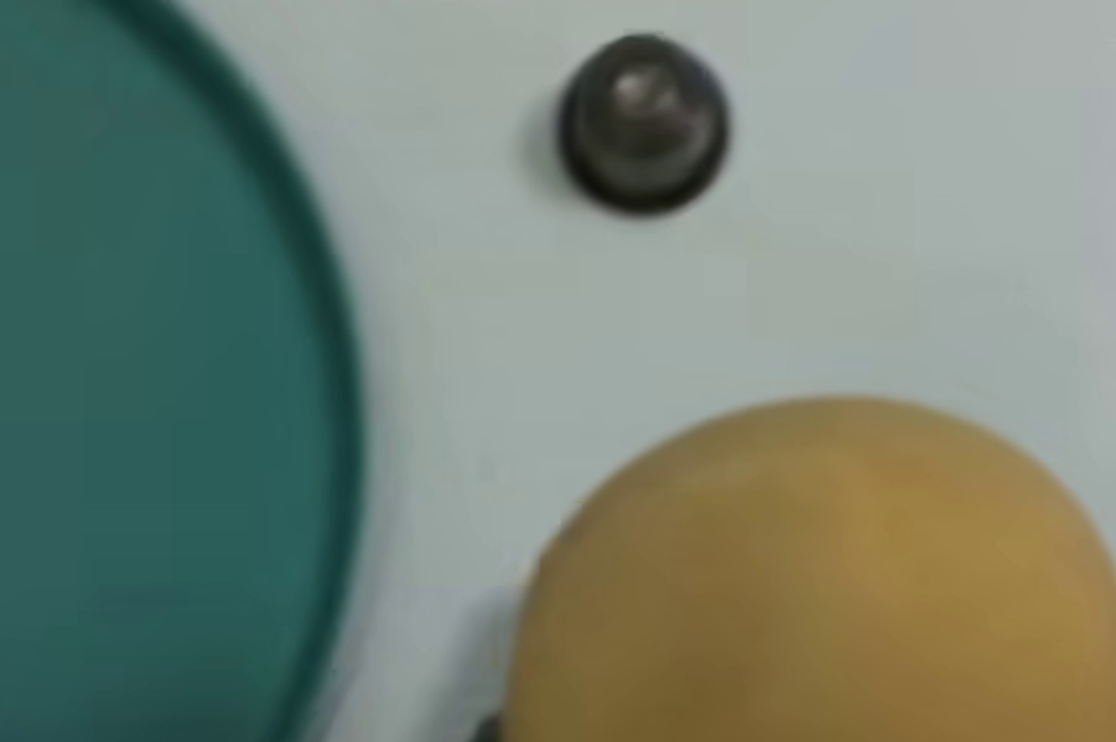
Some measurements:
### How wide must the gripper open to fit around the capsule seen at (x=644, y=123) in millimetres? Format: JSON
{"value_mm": 36}

